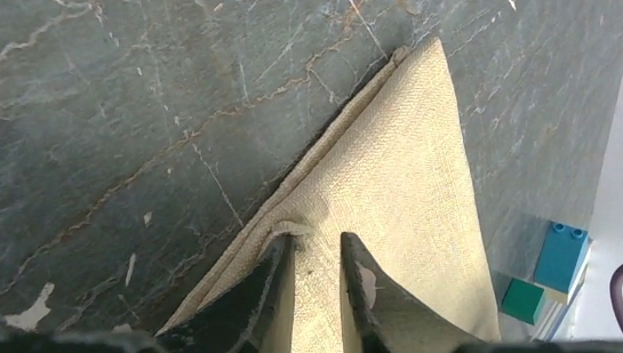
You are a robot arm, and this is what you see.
- Report the depth value at the spot at (373, 311).
- I'd estimate 3.4 inches.
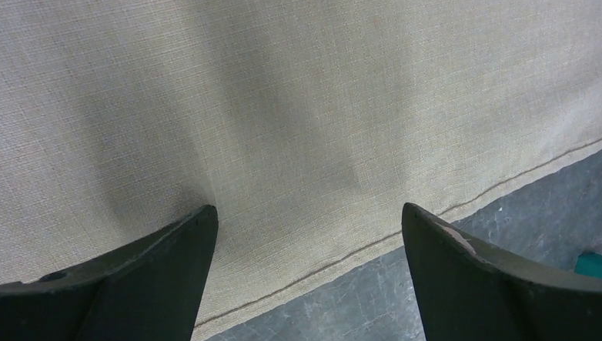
- Report the depth value at the spot at (531, 264).
- I'd estimate 3.1 inches.
